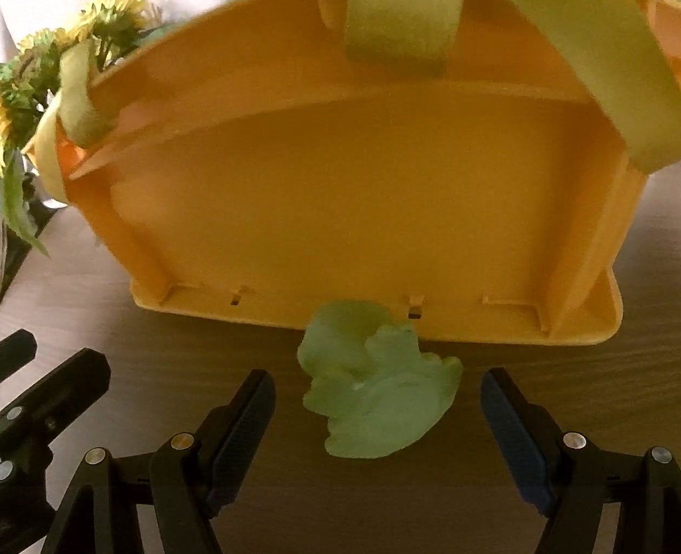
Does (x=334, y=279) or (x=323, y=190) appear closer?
(x=323, y=190)

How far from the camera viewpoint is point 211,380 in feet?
0.524

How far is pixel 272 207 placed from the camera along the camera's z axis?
0.117 m

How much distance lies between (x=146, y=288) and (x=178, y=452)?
13.8 cm

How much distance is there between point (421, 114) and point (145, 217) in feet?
0.438

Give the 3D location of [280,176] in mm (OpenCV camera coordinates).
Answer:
(-20, -32, 103)

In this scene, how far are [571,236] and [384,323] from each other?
70 mm

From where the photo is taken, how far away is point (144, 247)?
0.543 ft

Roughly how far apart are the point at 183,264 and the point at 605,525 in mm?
236

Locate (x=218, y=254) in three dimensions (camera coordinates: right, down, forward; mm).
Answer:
(-59, -11, 152)

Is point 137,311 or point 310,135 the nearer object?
point 310,135

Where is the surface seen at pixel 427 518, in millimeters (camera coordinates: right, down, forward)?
(30, 91, 99)

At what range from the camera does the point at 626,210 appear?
73 mm

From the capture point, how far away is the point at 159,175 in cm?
11.4

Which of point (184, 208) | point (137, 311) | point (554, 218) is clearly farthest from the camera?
point (137, 311)

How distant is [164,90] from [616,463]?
0.518 feet

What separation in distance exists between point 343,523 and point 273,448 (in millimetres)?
45

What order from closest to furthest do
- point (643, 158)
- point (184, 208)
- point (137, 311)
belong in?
point (643, 158)
point (184, 208)
point (137, 311)

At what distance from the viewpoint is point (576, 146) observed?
64 mm

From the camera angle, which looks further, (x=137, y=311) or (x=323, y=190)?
(x=137, y=311)

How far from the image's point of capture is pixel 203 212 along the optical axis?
0.421 feet

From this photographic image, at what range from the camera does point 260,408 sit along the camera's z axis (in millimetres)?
100

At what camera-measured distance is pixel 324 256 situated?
0.437 ft
